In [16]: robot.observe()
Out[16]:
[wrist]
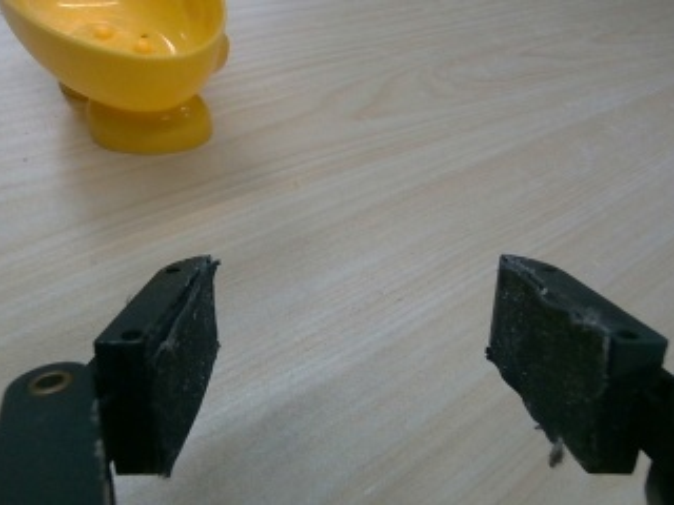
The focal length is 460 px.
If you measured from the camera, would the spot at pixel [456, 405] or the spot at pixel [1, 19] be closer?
the spot at pixel [456, 405]
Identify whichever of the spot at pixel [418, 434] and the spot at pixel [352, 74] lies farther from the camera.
the spot at pixel [352, 74]
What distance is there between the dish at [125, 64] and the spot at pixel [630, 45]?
398 mm
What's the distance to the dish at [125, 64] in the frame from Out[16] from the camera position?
138 mm
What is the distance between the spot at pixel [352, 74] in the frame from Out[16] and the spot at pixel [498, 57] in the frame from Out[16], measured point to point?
116 mm
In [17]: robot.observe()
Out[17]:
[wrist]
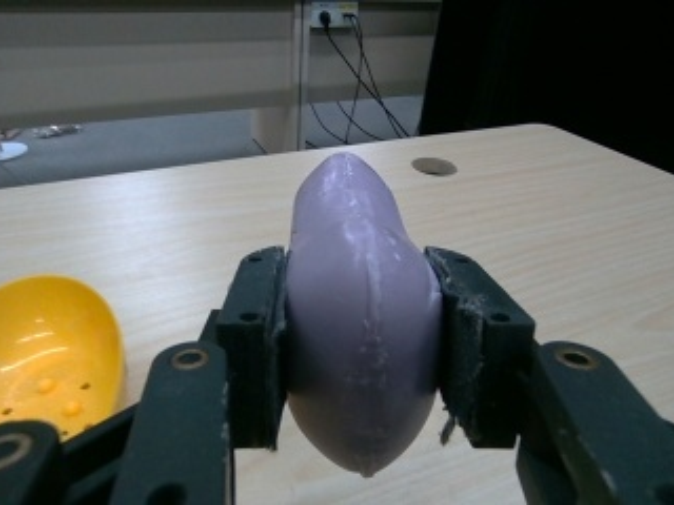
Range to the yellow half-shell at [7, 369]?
207 mm
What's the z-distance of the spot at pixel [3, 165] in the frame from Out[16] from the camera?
170 mm
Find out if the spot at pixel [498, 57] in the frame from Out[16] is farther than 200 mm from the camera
yes
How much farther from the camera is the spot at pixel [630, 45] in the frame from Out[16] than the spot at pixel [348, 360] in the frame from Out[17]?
297 mm
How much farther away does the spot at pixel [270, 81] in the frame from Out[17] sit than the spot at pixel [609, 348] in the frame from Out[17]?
1488 mm
